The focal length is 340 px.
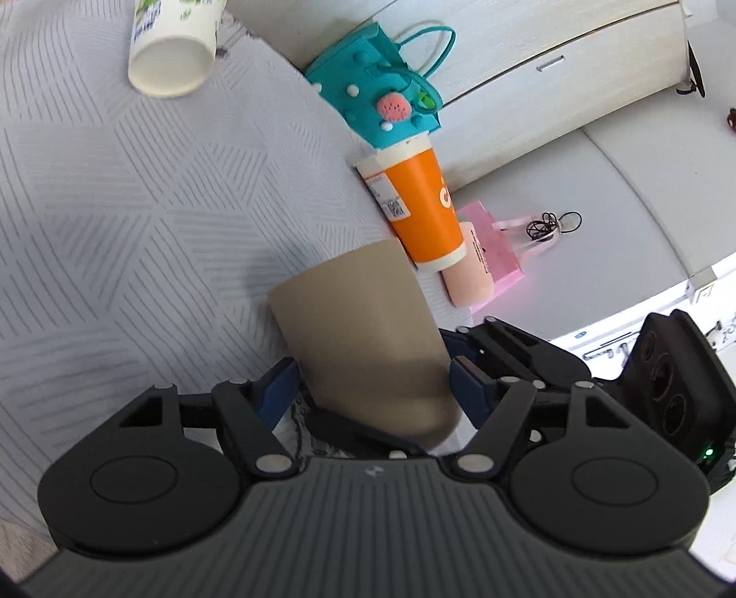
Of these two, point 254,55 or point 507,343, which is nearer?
point 507,343

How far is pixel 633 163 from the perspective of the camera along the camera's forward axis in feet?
2.672

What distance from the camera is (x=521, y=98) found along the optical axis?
87.9cm

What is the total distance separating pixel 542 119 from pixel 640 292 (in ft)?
2.096

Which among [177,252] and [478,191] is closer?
[177,252]

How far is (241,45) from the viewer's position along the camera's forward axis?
0.243 metres

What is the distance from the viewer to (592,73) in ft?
2.509

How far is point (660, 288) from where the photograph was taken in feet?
2.104

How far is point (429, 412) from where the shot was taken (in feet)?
0.462

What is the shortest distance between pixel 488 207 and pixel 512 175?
16.0cm

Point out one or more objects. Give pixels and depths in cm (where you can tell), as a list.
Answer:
- black hair tie (549, 226)
- pink bag (495, 248): 94.6 cm

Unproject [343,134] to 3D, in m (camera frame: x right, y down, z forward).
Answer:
(-0.032, -0.165, 0.354)

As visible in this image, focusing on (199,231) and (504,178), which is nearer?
(199,231)

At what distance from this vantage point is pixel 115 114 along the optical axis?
12.7cm

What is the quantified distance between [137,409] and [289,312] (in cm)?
8.3

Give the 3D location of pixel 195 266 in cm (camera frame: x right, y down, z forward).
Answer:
(-8.6, -0.8, 15.0)

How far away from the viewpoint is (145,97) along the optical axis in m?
0.147

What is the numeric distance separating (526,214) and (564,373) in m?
0.970
